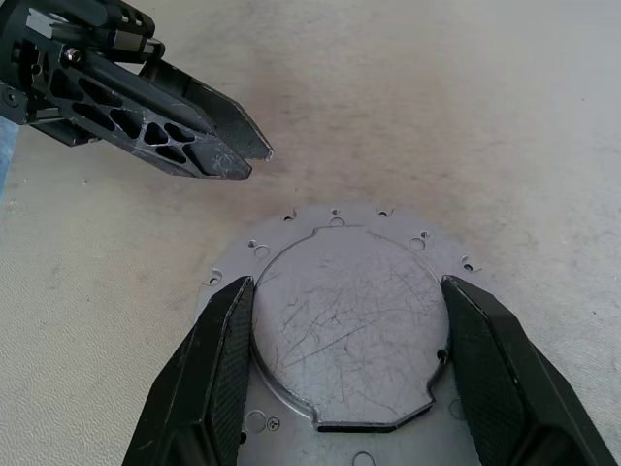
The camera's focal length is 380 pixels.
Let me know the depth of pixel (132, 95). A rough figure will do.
5in.
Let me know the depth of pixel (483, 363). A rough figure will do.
3in.
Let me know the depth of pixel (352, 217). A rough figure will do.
5in.
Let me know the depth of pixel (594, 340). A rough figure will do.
5in.
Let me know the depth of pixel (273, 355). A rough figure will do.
4in.
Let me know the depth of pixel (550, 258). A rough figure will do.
6in.
